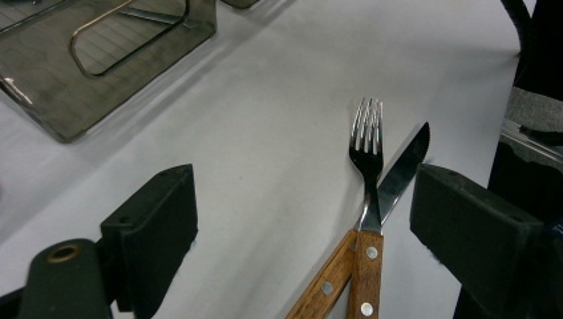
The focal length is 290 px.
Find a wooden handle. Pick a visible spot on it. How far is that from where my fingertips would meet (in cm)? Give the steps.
Where the fingertips would meet: pixel (305, 178), depth ≈ 11.4 cm
Wooden handle: pixel (314, 305), depth ≈ 14.3 cm
Ahead = object depth − fingertip depth = 14.3 − 11.4 = 2.9 cm
Right of the fingertips ≈ 0.7 cm
Down from the fingertips ≈ 6.5 cm
Total distance = √(ahead² + right² + down²) = √(2.9² + 0.7² + 6.5²) = 7.2 cm
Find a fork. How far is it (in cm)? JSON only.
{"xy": [367, 138], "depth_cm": 20.8}
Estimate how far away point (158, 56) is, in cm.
20.1
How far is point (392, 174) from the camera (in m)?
0.193
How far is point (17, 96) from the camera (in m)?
0.141
